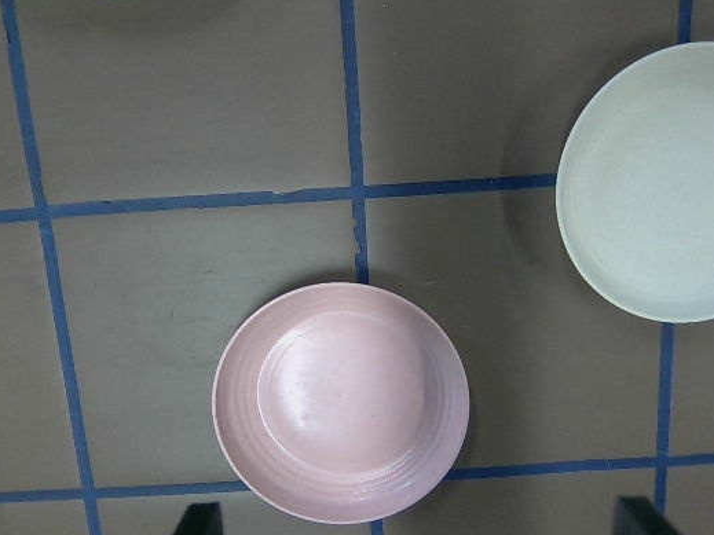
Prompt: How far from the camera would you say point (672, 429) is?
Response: Around 52.4 cm.

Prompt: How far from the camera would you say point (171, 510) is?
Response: Around 54.3 cm.

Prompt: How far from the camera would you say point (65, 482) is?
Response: Around 53.8 cm.

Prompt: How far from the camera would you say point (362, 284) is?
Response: Around 50.4 cm.

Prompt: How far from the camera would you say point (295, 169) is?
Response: Around 48.7 cm.

